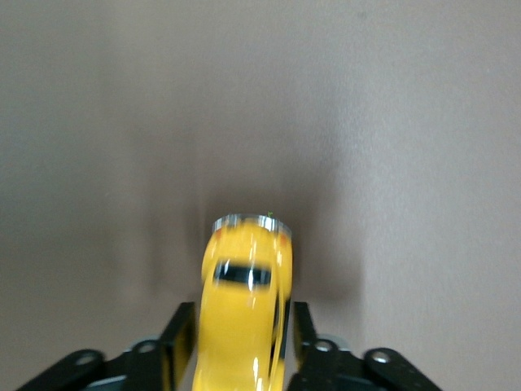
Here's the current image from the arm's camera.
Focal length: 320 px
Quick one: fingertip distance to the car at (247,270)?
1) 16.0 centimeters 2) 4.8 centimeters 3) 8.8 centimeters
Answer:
2) 4.8 centimeters
